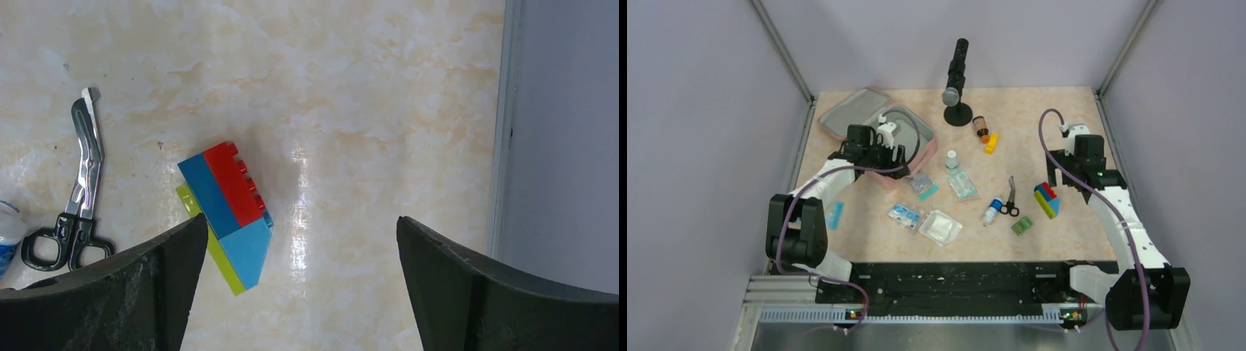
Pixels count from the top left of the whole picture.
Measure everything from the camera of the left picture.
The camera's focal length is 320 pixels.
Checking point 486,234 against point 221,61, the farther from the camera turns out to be point 486,234.
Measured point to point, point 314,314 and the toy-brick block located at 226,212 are 13.7 cm apart.
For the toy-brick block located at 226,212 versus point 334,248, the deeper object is point 334,248.
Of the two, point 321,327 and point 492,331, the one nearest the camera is point 492,331.
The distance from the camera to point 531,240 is 32.4 cm.
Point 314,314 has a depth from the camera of 30.0 cm.
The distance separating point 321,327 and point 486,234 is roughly 19.5 cm.
